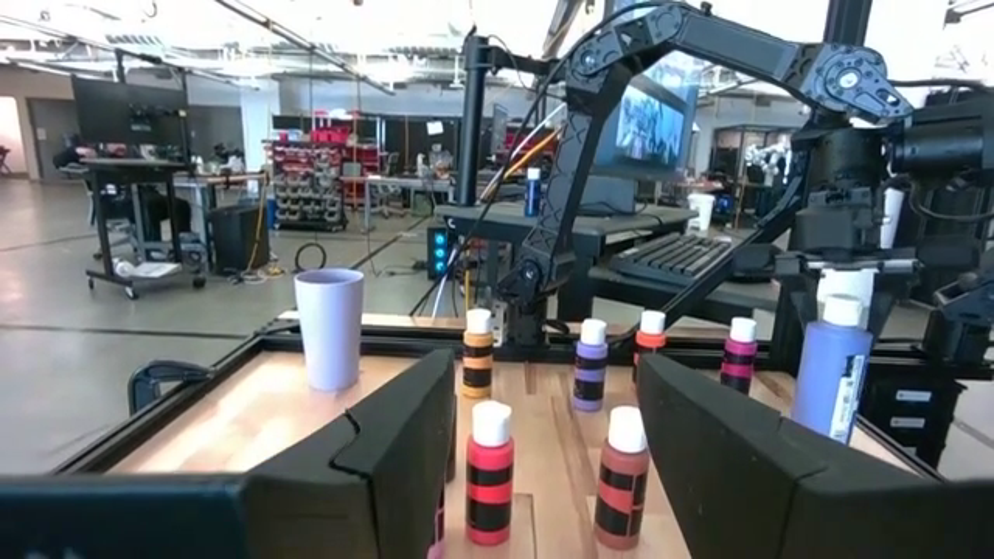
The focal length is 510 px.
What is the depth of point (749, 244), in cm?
64.3
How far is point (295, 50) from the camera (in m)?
5.046
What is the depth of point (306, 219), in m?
5.437
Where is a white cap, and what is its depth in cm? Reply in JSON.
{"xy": [491, 412], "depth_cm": 34.7}
